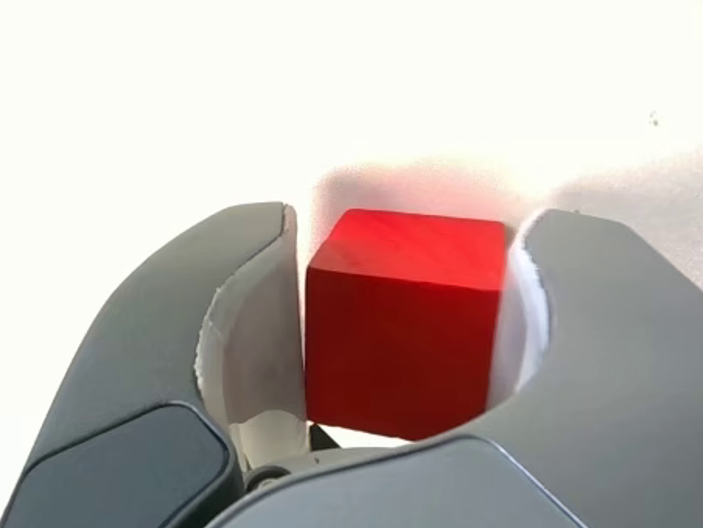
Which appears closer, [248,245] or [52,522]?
[52,522]

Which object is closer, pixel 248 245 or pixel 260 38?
pixel 248 245

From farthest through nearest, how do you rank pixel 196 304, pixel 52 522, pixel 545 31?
pixel 545 31, pixel 196 304, pixel 52 522

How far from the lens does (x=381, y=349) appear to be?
0.121 meters

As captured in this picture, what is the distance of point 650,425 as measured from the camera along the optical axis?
0.215 feet

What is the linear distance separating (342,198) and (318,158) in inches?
0.49

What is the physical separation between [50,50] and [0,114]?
2.9 cm

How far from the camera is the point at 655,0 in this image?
0.415 feet

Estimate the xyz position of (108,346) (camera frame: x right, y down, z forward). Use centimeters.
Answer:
(-3.4, 1.1, 8.1)

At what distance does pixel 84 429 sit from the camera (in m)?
0.070

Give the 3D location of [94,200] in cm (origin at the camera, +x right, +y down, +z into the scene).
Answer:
(-7.8, -1.9, 17.7)

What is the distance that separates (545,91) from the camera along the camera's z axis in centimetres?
13.9

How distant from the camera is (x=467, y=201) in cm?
15.3

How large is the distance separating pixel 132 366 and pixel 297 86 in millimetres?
94

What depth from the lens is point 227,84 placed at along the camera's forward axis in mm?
153

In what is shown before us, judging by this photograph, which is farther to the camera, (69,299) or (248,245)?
(69,299)

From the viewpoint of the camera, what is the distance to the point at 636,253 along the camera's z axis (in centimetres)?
9.2

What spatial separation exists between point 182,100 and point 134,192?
0.109ft

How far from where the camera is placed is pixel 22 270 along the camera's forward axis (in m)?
0.196

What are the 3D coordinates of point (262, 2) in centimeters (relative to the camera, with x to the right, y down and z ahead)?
(-2.1, -6.2, 14.3)

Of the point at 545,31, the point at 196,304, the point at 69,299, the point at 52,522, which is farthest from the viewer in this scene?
the point at 69,299

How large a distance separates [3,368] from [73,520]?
0.617 feet

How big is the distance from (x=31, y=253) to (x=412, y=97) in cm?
13.4
